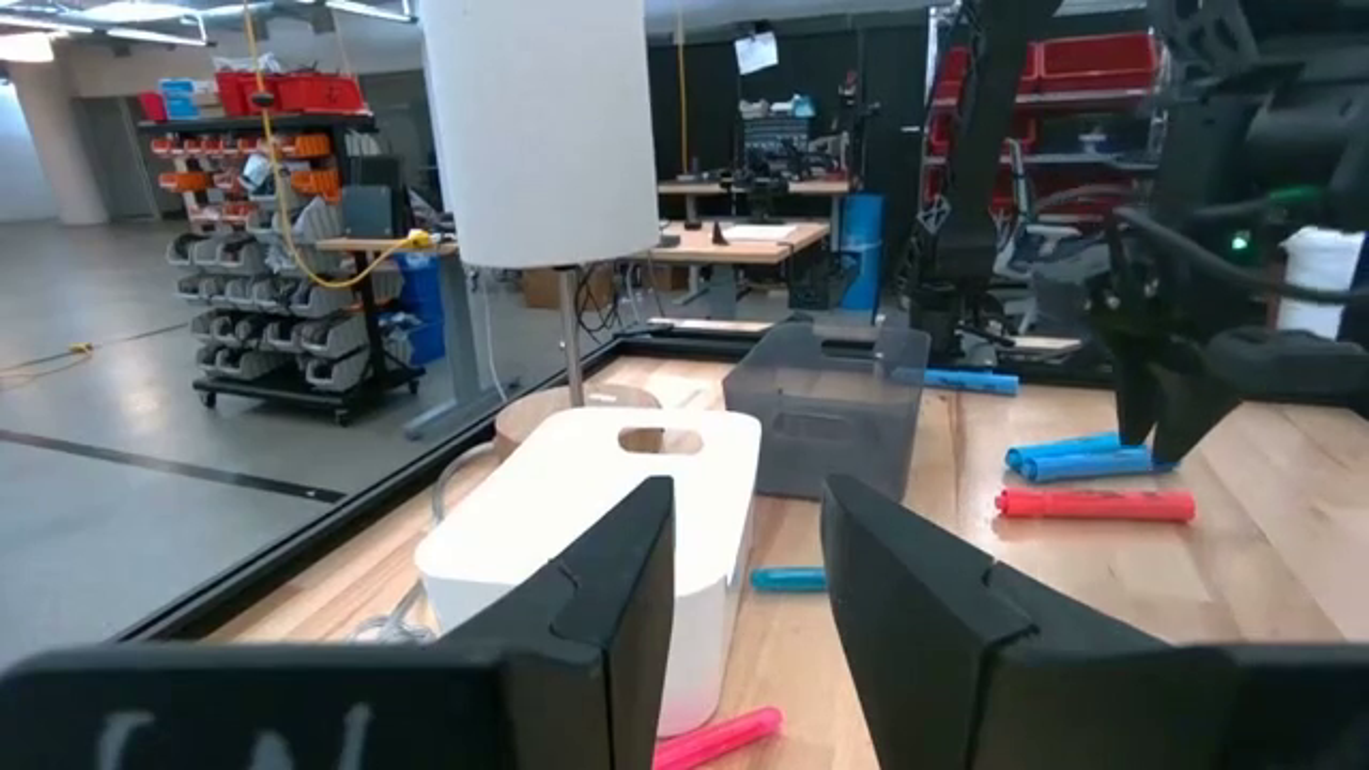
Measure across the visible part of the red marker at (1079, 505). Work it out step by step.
Actual span ≈ 12.3 cm
Opposite edges: (997, 503), (1194, 508)
Span in the image = sqrt((1194 - 997)^2 + (508 - 503)^2) = 197 px
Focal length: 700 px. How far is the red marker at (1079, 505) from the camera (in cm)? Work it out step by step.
Distance = focal length * actual span / span in the image = 700 * 12.3 / 197 = 43.7 cm
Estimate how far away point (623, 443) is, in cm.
45.8
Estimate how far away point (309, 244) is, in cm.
266.9
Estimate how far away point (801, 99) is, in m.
4.78
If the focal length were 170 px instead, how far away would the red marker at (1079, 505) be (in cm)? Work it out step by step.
Distance = focal length * actual span / span in the image = 170 * 12.3 / 197 = 10.6 cm
